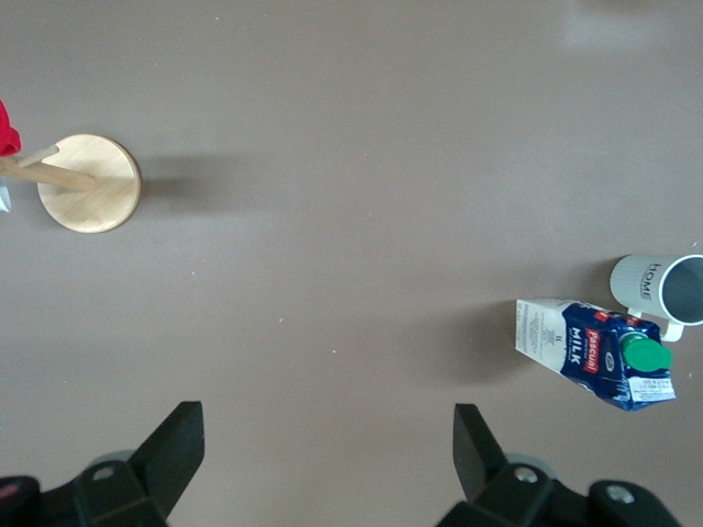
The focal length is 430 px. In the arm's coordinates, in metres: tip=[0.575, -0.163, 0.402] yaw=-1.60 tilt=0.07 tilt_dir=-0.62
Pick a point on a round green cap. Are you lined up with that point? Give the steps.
Round green cap: pixel (643, 354)
Where the gripper would land: (336, 305)
Gap right in the image: about 0.276 m
Gap up in the image: about -0.027 m
Image right, in the arm's axes = (cos(yaw), sin(yaw)) = (cos(-1.60), sin(-1.60)) = (-0.029, -1.000)
Image up, in the arm's axes = (-sin(yaw), cos(yaw)) = (1.000, -0.029)
Move = gap right * image right + gap up * image up = 0.276 * (-0.029, -1.000) + (-0.027) * (1.000, -0.029) = (-0.035, -0.275) m
Goal = tip + move = (0.575, -0.163) + (-0.035, -0.275) = (0.540, -0.438) m
Length of the move = sqrt((-0.035)^2 + (-0.275)^2) = 0.277 m
Lined up (within 0.02 m)? 0.277 >= 0.02, so no
